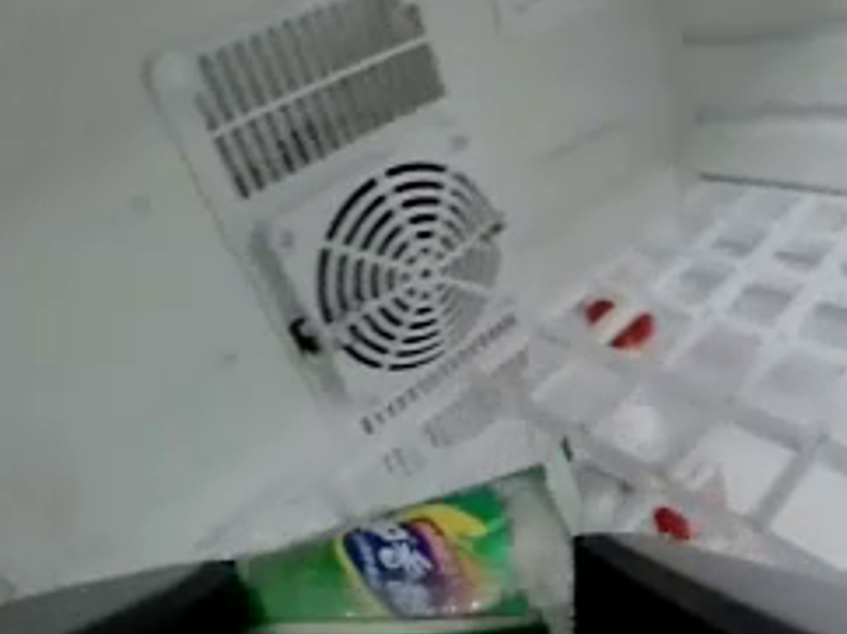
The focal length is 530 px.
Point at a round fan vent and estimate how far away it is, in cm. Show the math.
Location: (411, 260)
Opposite edges: (407, 162), (407, 369)
Size in pixels = 369 - 162 = 207 px
Physical size ≈ 7.6 cm
Distance from the camera = focal length * physical size / size in pixels = 530 * 7.6 / 207 = 19.5 cm
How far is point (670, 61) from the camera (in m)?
0.23
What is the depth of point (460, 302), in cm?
20.4
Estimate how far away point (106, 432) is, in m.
0.15
